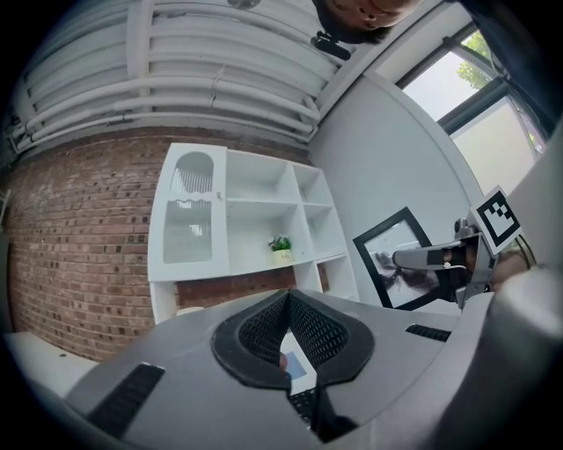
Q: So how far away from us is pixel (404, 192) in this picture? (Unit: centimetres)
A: Around 74.3 centimetres.
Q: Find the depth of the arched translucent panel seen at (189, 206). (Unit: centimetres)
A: Around 47.1 centimetres.
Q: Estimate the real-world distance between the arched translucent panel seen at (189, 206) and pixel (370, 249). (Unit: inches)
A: Around 23.9 inches.
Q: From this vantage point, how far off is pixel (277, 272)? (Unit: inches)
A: Around 33.8 inches.
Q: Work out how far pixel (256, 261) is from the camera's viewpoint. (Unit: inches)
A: Around 30.0 inches.
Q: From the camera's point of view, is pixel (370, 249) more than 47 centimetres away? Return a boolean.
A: False
